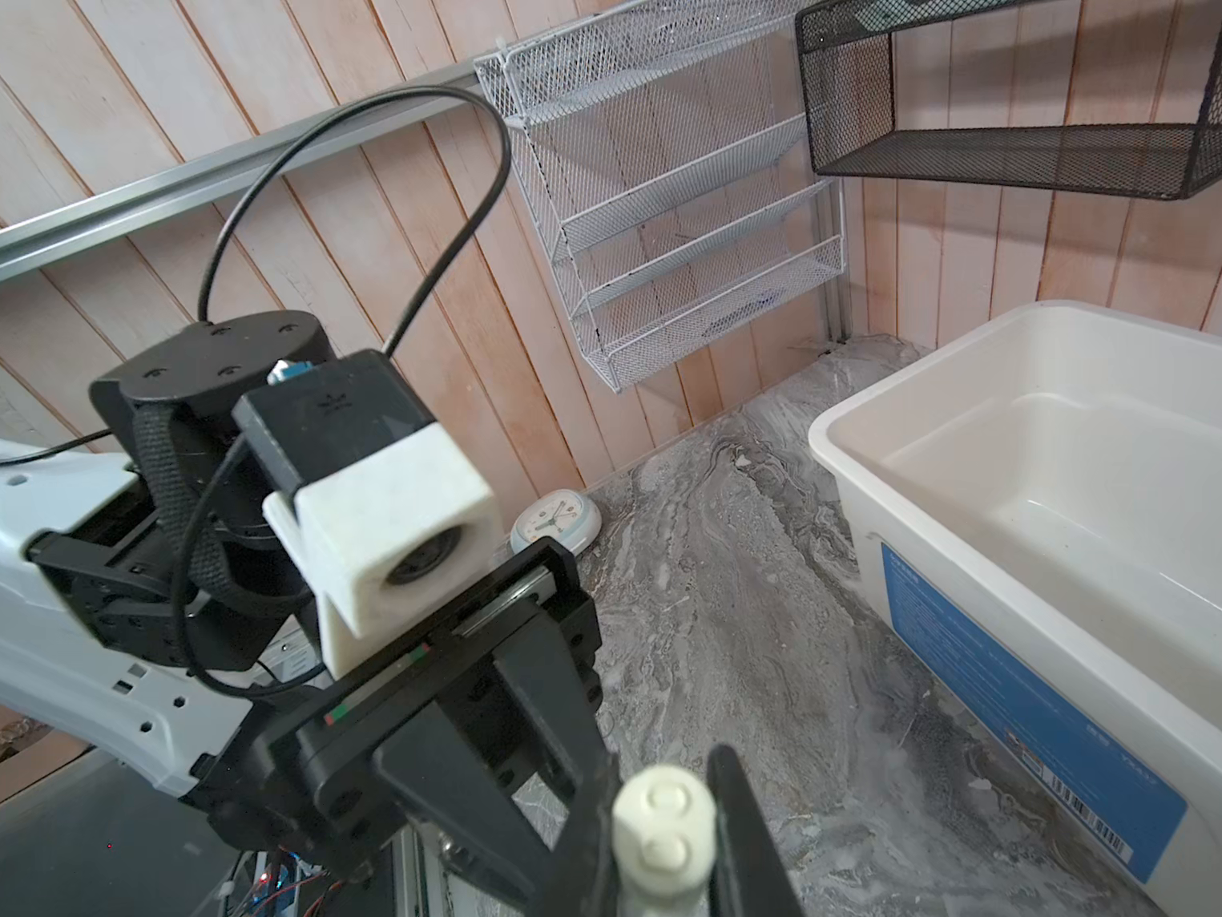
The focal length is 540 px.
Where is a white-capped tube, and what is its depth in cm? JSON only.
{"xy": [663, 809], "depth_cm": 7.5}
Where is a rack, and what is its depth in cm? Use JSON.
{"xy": [652, 104], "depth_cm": 60.5}
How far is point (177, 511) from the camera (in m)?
0.169
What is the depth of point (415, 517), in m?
0.101
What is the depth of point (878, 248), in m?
0.727
